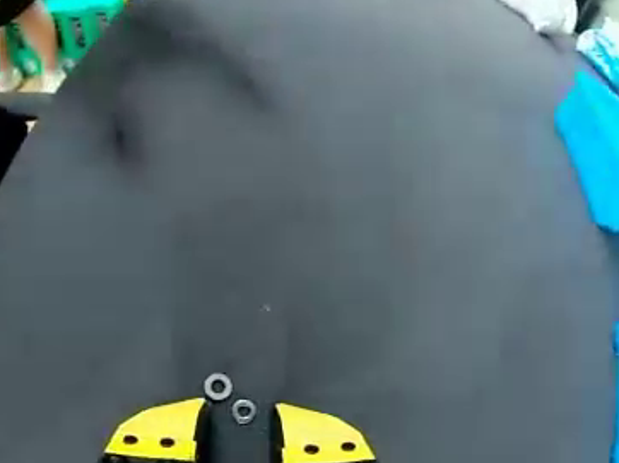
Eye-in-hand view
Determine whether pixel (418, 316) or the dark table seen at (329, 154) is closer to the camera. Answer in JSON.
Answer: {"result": "pixel (418, 316)"}
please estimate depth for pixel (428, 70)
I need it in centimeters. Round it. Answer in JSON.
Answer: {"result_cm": 23}
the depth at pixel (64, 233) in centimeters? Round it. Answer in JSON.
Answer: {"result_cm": 13}
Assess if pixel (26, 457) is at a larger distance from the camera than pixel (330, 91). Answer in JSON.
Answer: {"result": false}
